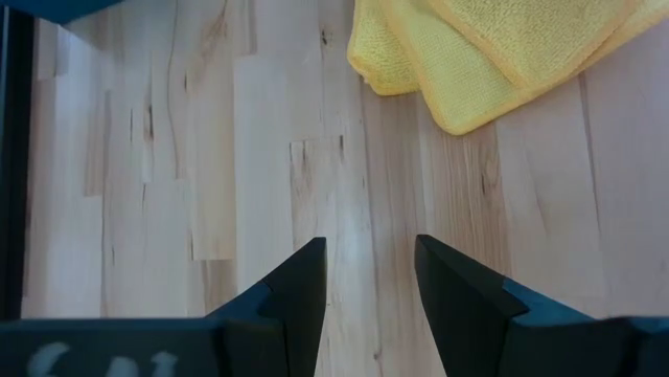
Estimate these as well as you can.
Q: Robot, how far forward along the tool axis is the yellow towel at <405, 43> from your fingertips?
a: 175 millimetres
b: 116 millimetres
A: b
Q: If the end effector should aim straight at the yellow towel at <405, 43>, what in-plane move is needed?
a: left: 28 millimetres, then up: 69 millimetres
b: right: 28 millimetres, then down: 69 millimetres
c: right: 28 millimetres, then up: 69 millimetres
d: left: 28 millimetres, then down: 69 millimetres
A: c
